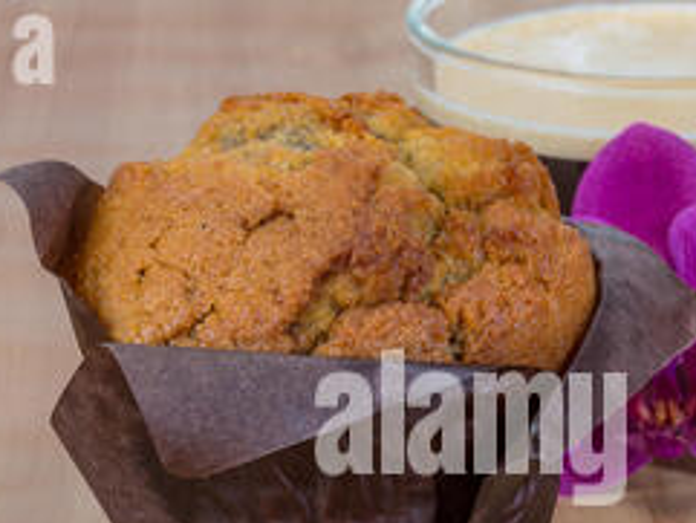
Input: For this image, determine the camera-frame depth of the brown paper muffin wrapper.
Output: 45 centimetres
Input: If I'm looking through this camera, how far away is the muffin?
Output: 44 centimetres
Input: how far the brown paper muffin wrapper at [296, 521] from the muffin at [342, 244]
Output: 4 centimetres
